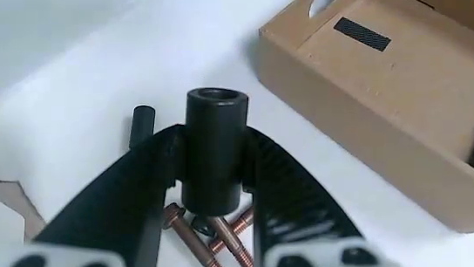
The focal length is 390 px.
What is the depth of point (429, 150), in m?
0.234
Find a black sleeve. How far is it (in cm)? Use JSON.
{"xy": [217, 147], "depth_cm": 12.6}
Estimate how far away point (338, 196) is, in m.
0.275
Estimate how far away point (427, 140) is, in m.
0.234
